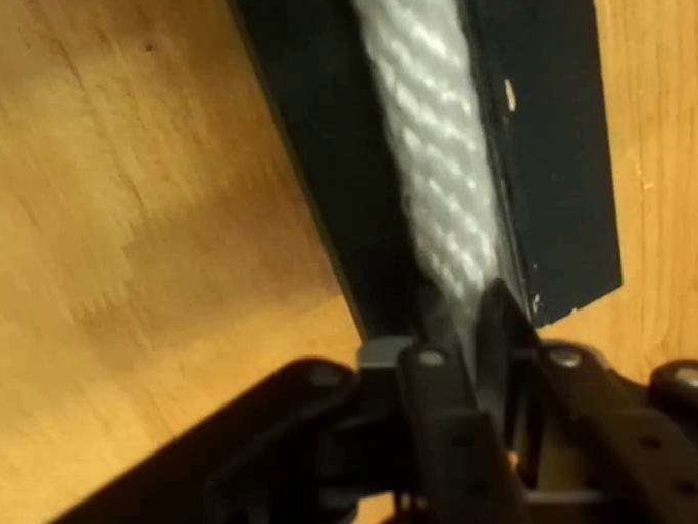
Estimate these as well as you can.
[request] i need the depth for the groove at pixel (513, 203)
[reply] About 0.16m
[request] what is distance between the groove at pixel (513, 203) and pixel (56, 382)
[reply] About 0.14m
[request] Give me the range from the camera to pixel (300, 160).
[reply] About 0.14m
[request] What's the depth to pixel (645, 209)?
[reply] About 0.27m
